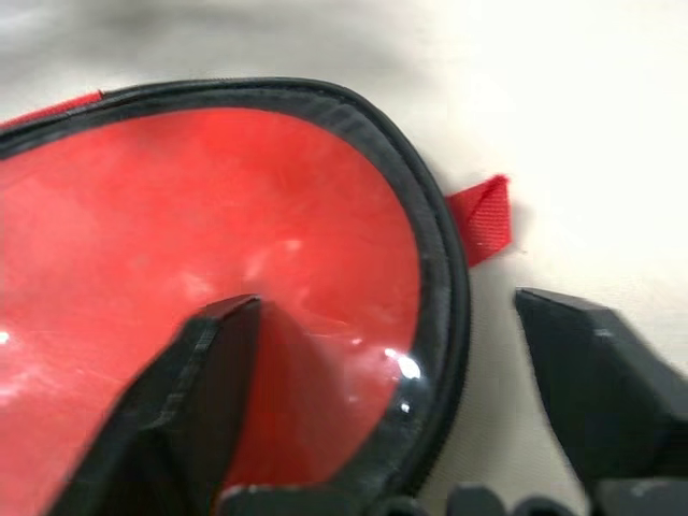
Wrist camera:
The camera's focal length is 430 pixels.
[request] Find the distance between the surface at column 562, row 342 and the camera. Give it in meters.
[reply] 0.080 meters.
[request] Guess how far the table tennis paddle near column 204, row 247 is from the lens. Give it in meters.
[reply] 0.117 meters.
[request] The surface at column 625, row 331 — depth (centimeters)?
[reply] 7.1 centimeters.
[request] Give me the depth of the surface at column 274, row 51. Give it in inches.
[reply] 7.5 inches.
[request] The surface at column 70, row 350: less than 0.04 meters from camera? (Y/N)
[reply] N.
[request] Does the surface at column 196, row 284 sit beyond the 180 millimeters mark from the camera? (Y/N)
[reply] N.
